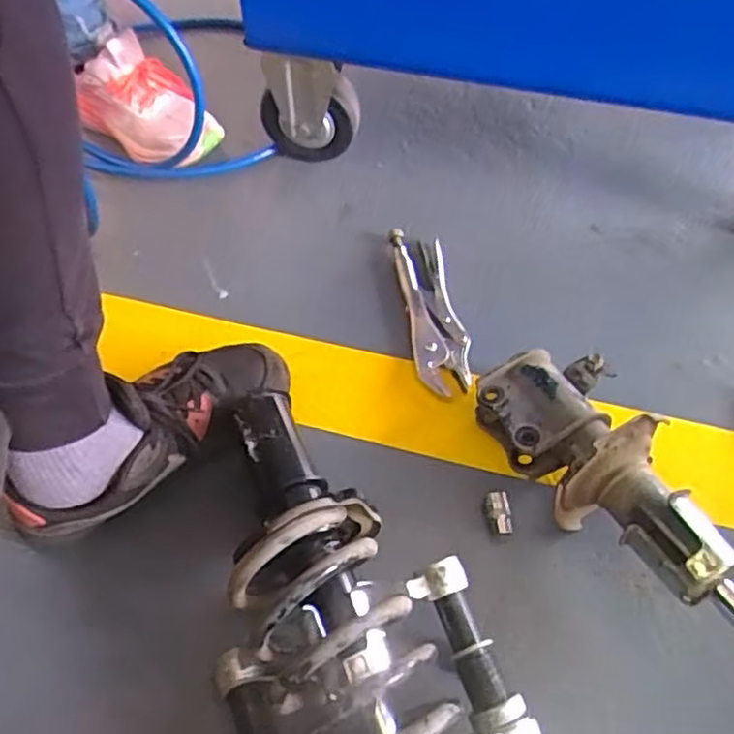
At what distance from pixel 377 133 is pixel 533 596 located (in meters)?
0.611

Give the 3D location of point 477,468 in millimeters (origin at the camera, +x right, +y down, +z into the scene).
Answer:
(109, 99, 663)

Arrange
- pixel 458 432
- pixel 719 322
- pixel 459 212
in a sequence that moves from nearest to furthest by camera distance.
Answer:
pixel 458 432, pixel 719 322, pixel 459 212

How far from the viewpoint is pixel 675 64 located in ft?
2.052

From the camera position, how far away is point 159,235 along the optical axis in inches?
33.51

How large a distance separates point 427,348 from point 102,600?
15.51 inches

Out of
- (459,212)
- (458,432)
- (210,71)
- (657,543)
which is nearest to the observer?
(657,543)

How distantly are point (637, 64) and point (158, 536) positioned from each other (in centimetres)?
62.6

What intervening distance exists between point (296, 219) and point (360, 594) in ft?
1.636

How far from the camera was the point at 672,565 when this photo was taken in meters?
0.524

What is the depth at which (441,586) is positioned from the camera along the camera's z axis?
1.708 ft

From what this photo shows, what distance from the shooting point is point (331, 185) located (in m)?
0.873

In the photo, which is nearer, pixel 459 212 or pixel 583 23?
pixel 583 23

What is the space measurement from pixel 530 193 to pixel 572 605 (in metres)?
0.515

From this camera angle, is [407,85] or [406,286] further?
[407,85]

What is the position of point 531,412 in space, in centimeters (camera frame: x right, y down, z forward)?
(15.3, 4.2, 62.9)

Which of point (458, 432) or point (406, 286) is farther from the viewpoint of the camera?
point (406, 286)

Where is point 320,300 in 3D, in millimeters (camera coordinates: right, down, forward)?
(-54, -76, 779)

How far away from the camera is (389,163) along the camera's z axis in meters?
0.892

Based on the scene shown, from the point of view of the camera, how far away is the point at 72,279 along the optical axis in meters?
0.451

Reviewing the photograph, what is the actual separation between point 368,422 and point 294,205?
12.77 inches

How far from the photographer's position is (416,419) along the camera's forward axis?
69.1 centimetres

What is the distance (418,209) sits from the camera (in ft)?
2.803
